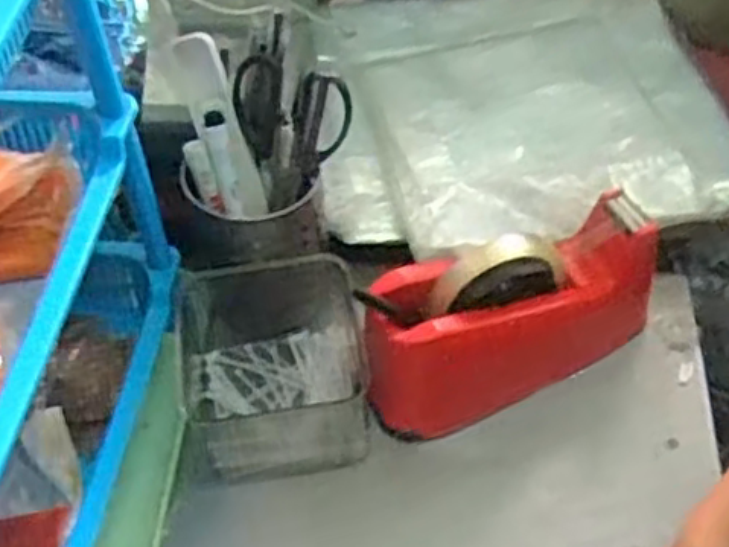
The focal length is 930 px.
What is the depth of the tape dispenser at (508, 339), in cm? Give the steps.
Opposite edges: (367, 371), (656, 266)
True size ≈ 20.4 cm
Size in pixels = √((656 - 367)² + (371 - 266)²) = 307 px
Depth = focal length × true size / size in pixels = 930 × 20.4 / 307 = 61.8 cm
